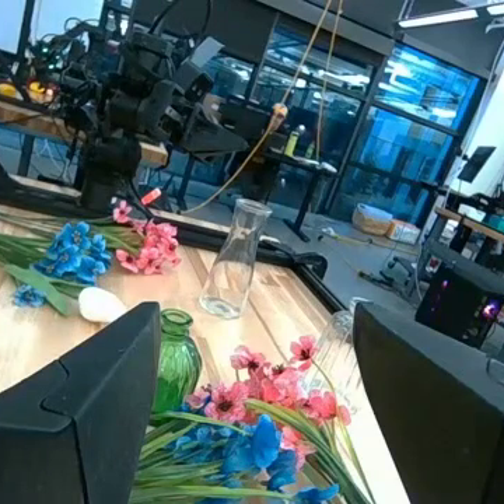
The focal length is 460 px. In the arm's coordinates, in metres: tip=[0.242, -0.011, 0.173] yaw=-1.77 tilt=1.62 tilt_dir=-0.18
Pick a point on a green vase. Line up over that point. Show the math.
Green vase: at (179, 356)
Going straight down, the gripper lands: below the image
Offset right in the image ≈ -0.002 m
Offset up in the image ≈ 0.193 m
Image right, in the arm's axes = (cos(yaw), sin(yaw)) = (cos(-1.77), sin(-1.77)) = (-0.198, -0.980)
Image up, in the arm's axes = (-sin(yaw), cos(yaw)) = (0.980, -0.198)
Move = offset right × image right + offset up × image up = -0.002 × (-0.198, -0.980) + 0.193 × (0.980, -0.198) = (0.190, -0.036) m
Target = tip + move = (0.242, -0.011) + (0.190, -0.036) = (0.432, -0.047) m
Length of the move = √(0.190² + (-0.036)²) = 0.193 m
Lined up before the move (within 0.02 m)? 0.193 ≥ 0.02, so no
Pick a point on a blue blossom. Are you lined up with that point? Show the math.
Blue blossom: at (27, 296)
Going straight down, the gripper lands: below the image
Offset right in the image ≈ -0.141 m
Offset up in the image ≈ 0.268 m
Image right, in the arm's axes = (cos(yaw), sin(yaw)) = (cos(-1.77), sin(-1.77)) = (-0.198, -0.980)
Image up, in the arm's axes = (-sin(yaw), cos(yaw)) = (0.980, -0.198)
Move = offset right × image right + offset up × image up = -0.141 × (-0.198, -0.980) + 0.268 × (0.980, -0.198) = (0.291, 0.085) m
Target = tip + move = (0.242, -0.011) + (0.291, 0.085) = (0.533, 0.074) m
Length of the move = √(0.291² + 0.085²) = 0.303 m
Lined up (within 0.02 m)? 0.303 ≥ 0.02, so no
